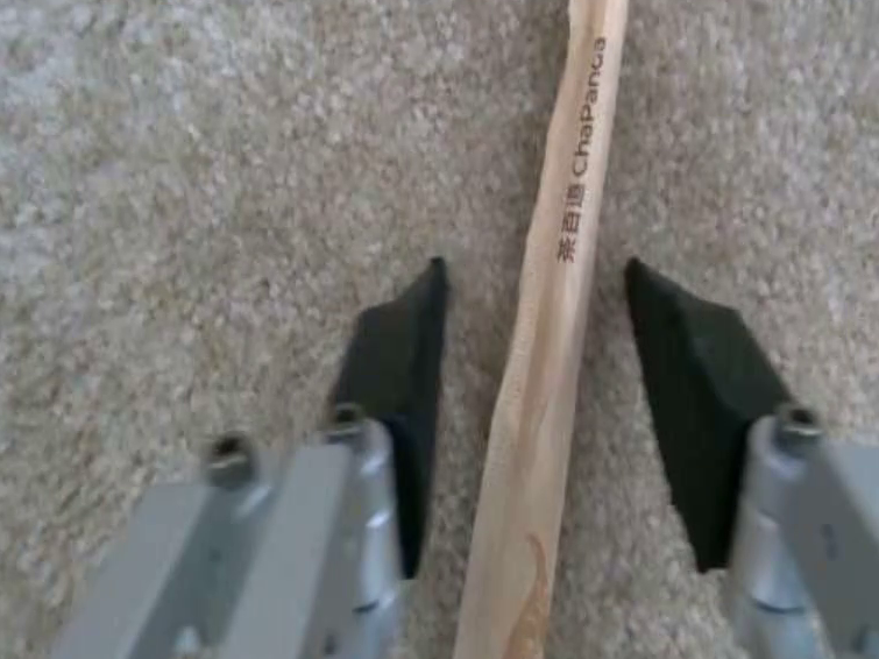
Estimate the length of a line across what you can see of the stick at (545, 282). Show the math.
Real size ≈ 1.6 cm
Edges: (520, 279), (589, 289)
Size in the image = sqrt((589 - 520)^2 + (289 - 279)^2) = 70 px
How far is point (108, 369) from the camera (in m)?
0.12
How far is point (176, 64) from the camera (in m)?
0.13
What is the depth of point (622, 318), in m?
0.14
